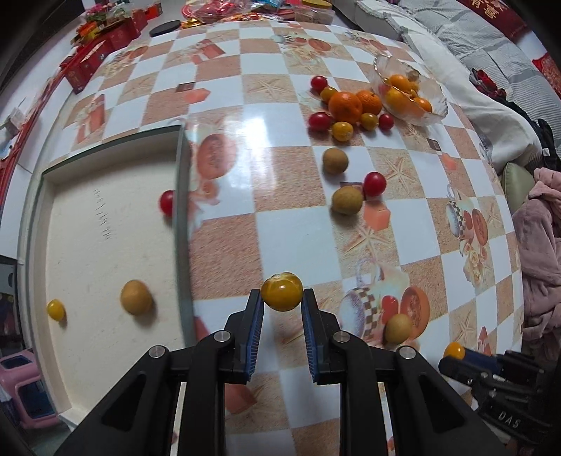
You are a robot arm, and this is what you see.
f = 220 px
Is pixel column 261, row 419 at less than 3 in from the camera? no
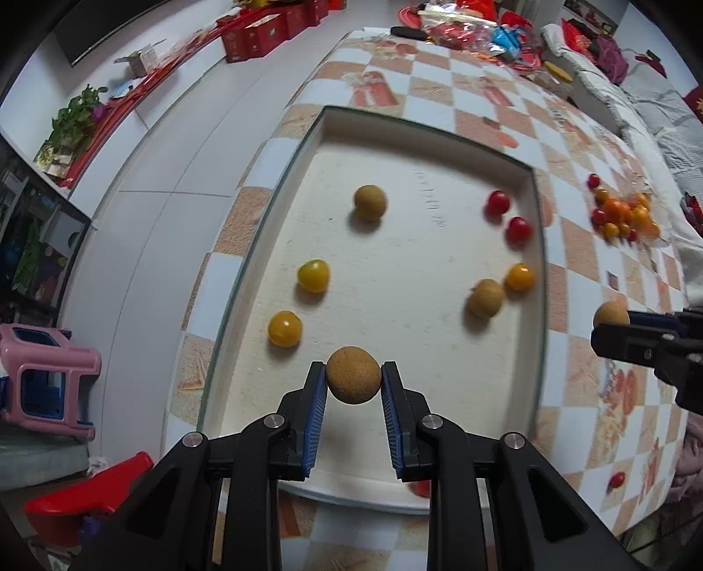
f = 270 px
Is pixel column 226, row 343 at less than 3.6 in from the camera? no
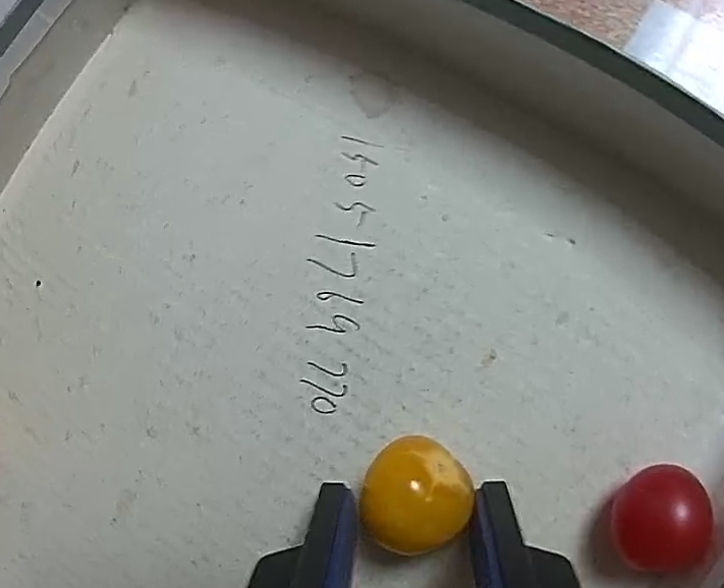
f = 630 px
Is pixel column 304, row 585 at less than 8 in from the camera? yes
